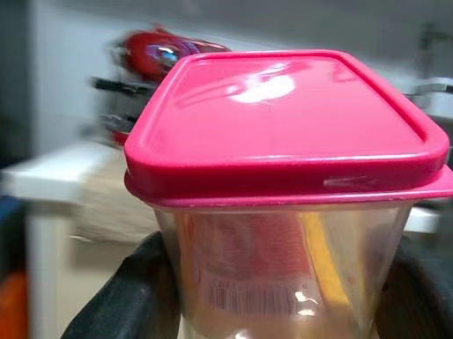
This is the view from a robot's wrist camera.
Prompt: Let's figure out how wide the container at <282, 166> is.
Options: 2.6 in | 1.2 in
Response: 2.6 in

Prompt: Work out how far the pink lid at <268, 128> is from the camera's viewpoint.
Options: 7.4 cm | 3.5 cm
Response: 7.4 cm

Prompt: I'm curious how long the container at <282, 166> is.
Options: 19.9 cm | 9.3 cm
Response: 9.3 cm

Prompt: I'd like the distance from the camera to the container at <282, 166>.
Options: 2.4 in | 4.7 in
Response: 2.4 in

